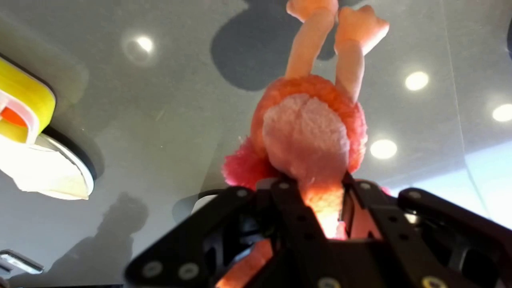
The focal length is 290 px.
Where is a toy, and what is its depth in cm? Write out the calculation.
Location: (305, 143)
Endpoints: (261, 99), (365, 125)
Apparent size = √((365 − 261)² + (125 − 99)²) = 107 px
True size ≈ 5.8 cm
Depth = focal length × true size / apparent size = 290 × 5.8 / 107 = 15.7 cm
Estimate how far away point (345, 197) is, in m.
0.14
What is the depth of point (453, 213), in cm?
10.9
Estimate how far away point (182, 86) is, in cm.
39.1
